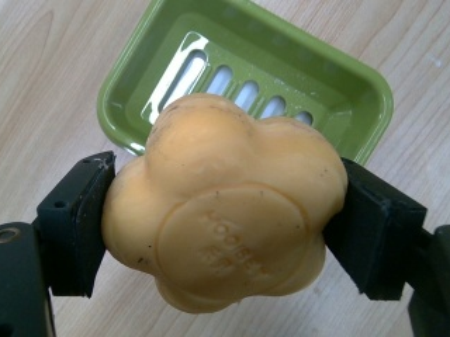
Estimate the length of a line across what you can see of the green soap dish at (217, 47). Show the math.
True size ≈ 13.0 cm
Edge pixels: (110, 73), (387, 85)
Apparent size = √((387 − 110)² + (85 − 73)²) = 277 px
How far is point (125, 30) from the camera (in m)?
0.182
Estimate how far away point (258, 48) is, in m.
0.159
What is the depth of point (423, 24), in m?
0.173
